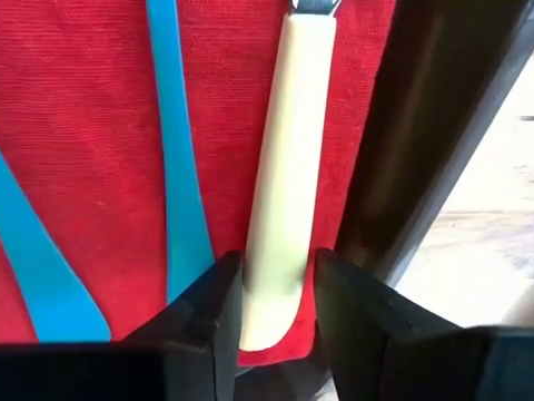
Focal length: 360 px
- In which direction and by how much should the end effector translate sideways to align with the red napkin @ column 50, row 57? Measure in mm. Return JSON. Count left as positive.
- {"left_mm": 47}
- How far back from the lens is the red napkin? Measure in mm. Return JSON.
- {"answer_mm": 69}
